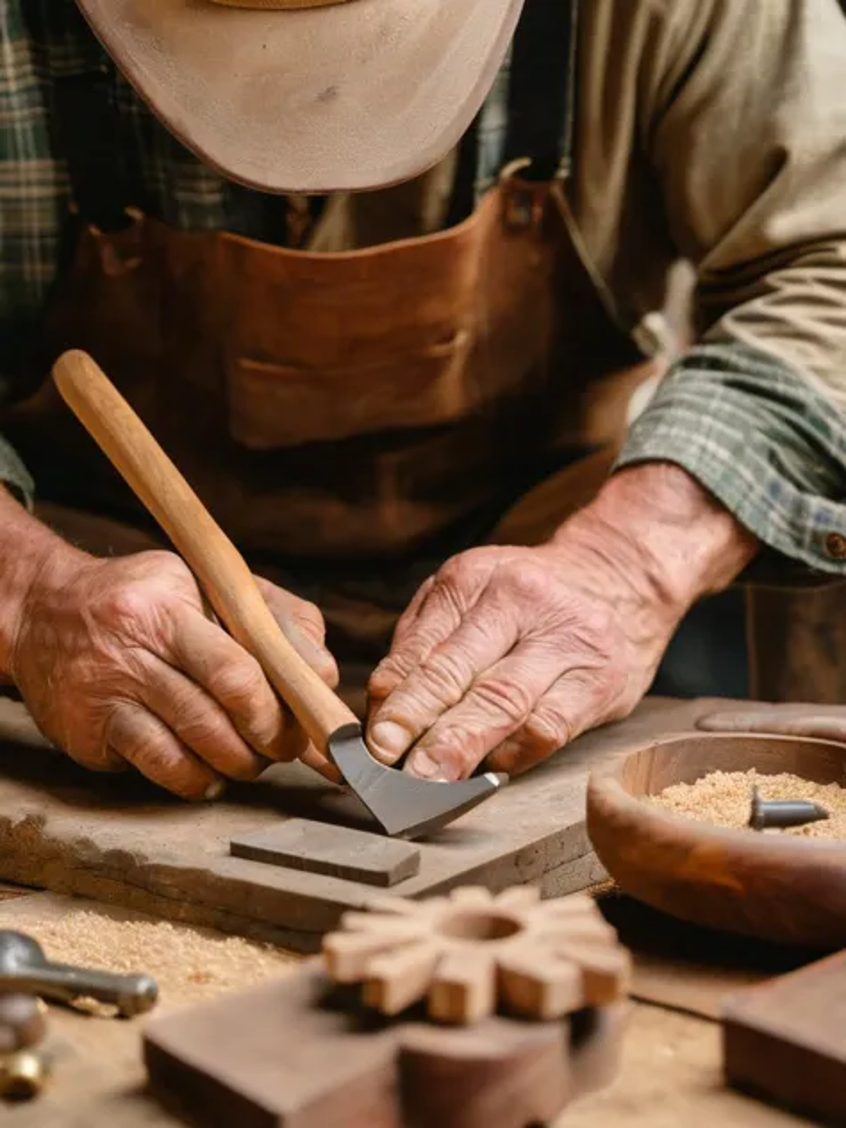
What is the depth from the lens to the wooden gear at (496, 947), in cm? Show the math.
Edge pixels: (322, 954), (629, 956)
Physical size parallel to the image plane ~ 9.4 cm
Apparent size = sqrt((629 - 322)**2 + (956 - 954)**2) = 307 px
Focal length ~ 2390 px
Depth = focal length * physical size / apparent size = 2390 * 9.4 / 307 = 73.2 cm
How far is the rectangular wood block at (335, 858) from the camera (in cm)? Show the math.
Edge pixels: (238, 834), (419, 871)
Physical size parallel to the image plane ~ 6.8 cm
Apparent size = sqrt((419 - 238)**2 + (871 - 834)**2) = 185 px
Depth = focal length * physical size / apparent size = 2390 * 6.8 / 185 = 87.8 cm
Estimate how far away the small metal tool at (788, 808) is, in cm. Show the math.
Edge pixels: (751, 798), (829, 817)
Physical size parallel to the image plane ~ 2.8 cm
Apparent size = sqrt((829 - 751)**2 + (817 - 798)**2) = 80 px
Depth = focal length * physical size / apparent size = 2390 * 2.8 / 80 = 83.7 cm
